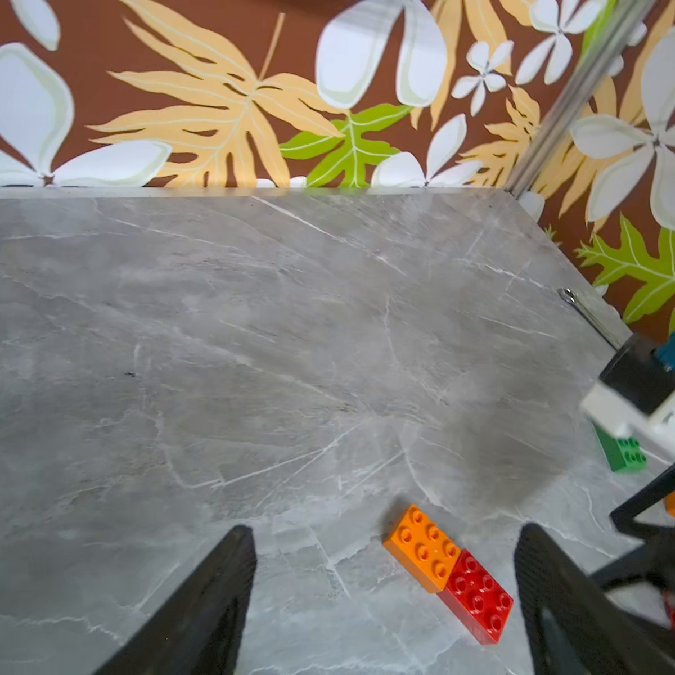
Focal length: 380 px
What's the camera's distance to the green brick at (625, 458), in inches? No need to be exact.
about 16 inches
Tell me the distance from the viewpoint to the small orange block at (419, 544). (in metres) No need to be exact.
about 0.28 metres
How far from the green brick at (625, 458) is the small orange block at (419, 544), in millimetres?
about 266 millimetres
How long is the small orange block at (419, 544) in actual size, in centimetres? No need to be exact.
about 5 centimetres
